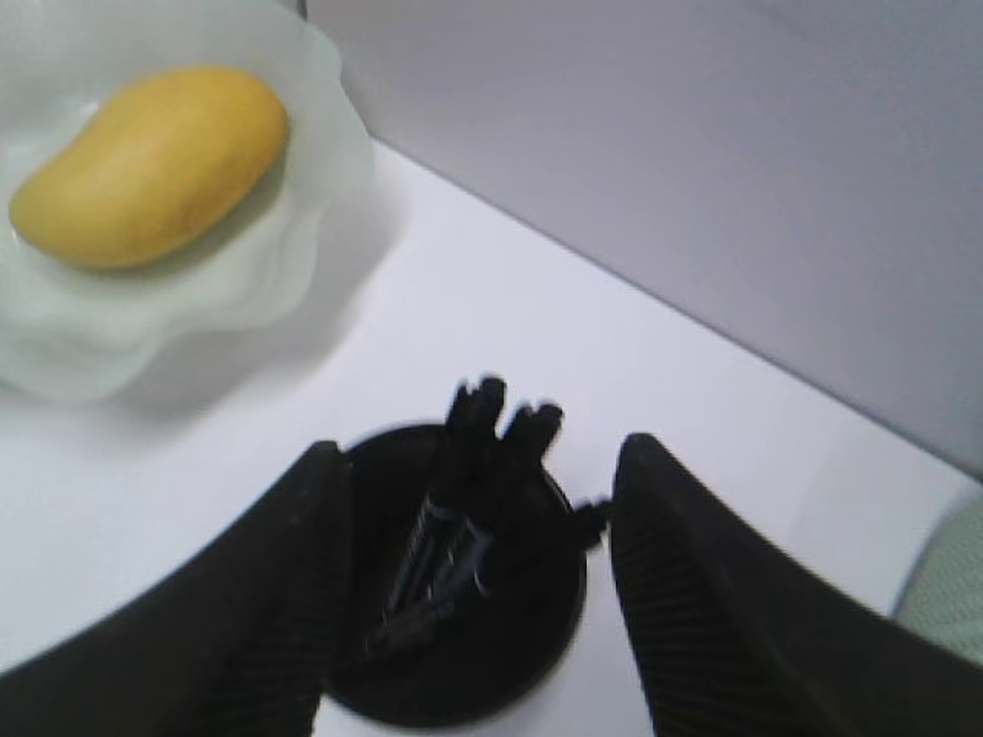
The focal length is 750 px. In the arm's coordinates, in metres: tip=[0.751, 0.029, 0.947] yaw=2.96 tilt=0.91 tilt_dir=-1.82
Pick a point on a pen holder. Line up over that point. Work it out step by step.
Pen holder: at (507, 664)
Going straight down, the gripper lands at: (445, 611)
Offset right in the image ≈ 0.020 m
Offset up in the image ≈ -0.015 m
Image right, in the arm's axes = (cos(yaw), sin(yaw)) = (cos(2.96), sin(2.96)) = (-0.984, 0.181)
Image up, in the arm's axes = (-sin(yaw), cos(yaw)) = (-0.181, -0.984)
Move = offset right × image right + offset up × image up = 0.020 × (-0.984, 0.181) + (-0.015) × (-0.181, -0.984) = (-0.017, 0.018) m
New position = tip + move = (0.751, 0.029) + (-0.017, 0.018) = (0.734, 0.047) m
Length of the move = √((-0.017)² + 0.018²) = 0.025 m
Lined up to begin with (within 0.02 m)? 0.025 ≥ 0.02, so no
